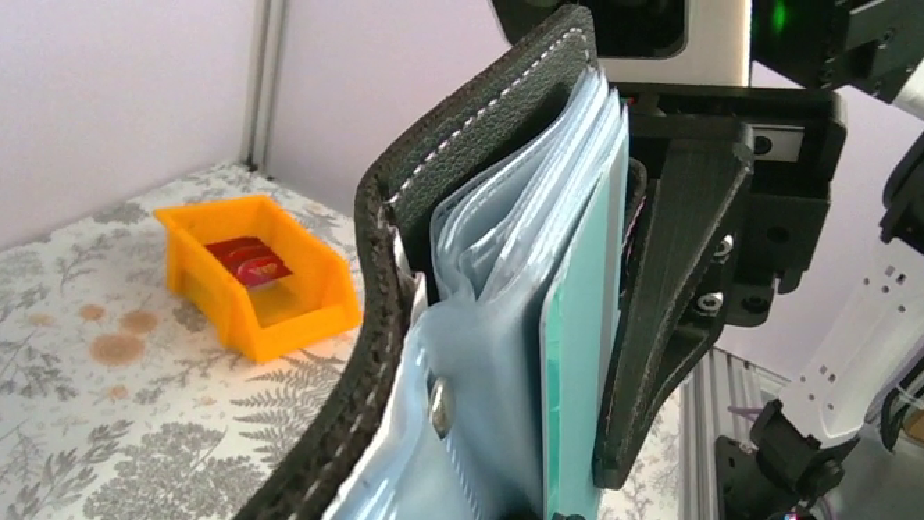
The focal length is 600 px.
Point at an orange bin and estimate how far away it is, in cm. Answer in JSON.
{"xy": [310, 299], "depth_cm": 64.0}
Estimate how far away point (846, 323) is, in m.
0.499
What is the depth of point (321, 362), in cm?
60.1
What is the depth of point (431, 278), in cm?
7.9
